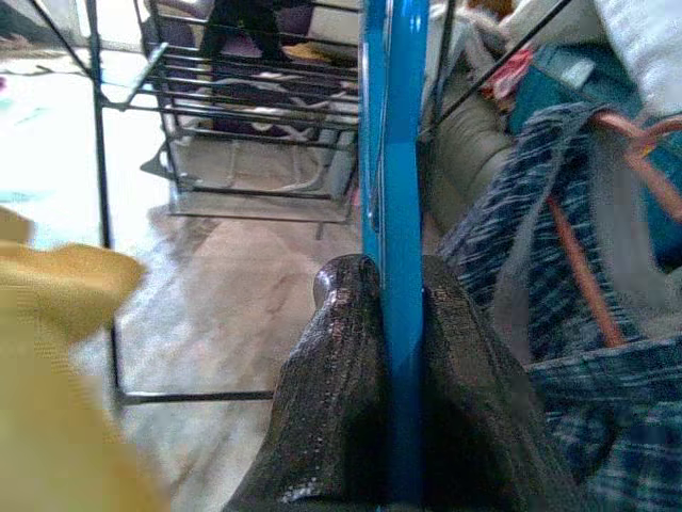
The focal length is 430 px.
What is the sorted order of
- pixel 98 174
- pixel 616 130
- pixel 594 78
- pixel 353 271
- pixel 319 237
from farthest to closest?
pixel 319 237, pixel 594 78, pixel 98 174, pixel 616 130, pixel 353 271

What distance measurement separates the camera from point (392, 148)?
0.073 meters

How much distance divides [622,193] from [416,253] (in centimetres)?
28.9

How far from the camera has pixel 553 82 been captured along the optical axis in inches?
37.80

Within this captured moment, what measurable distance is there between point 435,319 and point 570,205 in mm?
294

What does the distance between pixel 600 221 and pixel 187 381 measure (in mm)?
821

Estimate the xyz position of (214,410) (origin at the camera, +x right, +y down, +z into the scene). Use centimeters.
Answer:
(-25.2, 31.3, 84.8)

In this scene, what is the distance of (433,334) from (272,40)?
1.011 m

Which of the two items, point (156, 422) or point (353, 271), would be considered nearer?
point (353, 271)

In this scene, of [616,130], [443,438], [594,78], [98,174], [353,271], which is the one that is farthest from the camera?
[594,78]

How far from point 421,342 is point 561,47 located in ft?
3.646

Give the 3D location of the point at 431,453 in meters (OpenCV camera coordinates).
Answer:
(0.013, 0.029, 0.063)

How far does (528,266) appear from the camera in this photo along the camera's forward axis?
0.325 m

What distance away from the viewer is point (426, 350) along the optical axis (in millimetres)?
66

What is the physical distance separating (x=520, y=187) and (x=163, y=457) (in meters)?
0.762

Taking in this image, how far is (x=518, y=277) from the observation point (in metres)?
0.327

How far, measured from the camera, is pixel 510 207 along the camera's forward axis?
33.2 cm

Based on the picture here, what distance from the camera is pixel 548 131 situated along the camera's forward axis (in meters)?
0.325

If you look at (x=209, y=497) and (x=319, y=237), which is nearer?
(x=209, y=497)

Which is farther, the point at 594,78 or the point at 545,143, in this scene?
the point at 594,78

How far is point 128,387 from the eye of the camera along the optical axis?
0.856 metres

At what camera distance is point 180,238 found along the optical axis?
1.201 meters

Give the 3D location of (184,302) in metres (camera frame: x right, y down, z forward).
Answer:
(-0.378, 0.122, 1.033)
